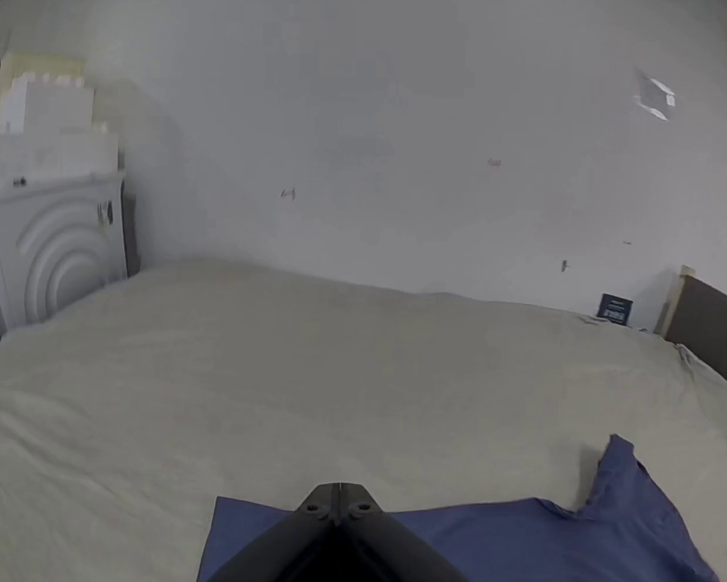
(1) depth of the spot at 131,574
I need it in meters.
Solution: The spot at 131,574 sits about 0.163 m away.
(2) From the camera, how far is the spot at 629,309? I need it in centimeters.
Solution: Its depth is about 108.2 cm.
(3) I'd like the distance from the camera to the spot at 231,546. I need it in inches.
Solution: It's roughly 8.7 in from the lens.
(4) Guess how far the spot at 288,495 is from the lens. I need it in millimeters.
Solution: 292 mm, roughly.
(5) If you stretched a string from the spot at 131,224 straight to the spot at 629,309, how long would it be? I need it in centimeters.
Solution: Just about 201.6 cm.
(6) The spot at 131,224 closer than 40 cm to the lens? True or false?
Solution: false
